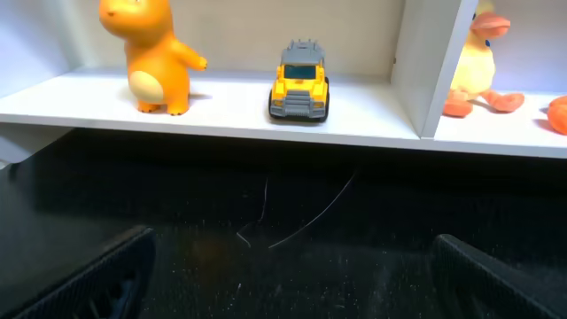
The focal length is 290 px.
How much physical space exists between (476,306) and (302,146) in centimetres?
36.9

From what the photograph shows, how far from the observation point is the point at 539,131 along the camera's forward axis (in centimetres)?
28.9

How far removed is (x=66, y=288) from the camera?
6.3 centimetres

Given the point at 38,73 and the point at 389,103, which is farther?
the point at 38,73

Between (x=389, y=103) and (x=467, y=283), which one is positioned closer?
(x=467, y=283)

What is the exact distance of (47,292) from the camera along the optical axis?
6.1 cm

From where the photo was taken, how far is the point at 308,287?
0.814ft

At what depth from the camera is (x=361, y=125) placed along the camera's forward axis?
1.006ft

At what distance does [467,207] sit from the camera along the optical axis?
0.325 metres

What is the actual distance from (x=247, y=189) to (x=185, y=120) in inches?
4.39

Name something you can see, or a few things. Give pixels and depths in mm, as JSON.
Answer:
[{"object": "yellow truck", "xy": [300, 81], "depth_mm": 288}]

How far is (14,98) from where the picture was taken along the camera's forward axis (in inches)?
15.13

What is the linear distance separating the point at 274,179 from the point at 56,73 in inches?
15.76

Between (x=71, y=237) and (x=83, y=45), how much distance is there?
0.360 meters

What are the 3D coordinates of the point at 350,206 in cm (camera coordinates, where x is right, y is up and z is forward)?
(8.4, -5.4, 33.0)

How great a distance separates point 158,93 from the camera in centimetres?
31.0

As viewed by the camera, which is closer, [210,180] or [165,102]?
[165,102]

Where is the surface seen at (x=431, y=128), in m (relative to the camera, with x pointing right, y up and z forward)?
(0.151, 0.031, 0.278)
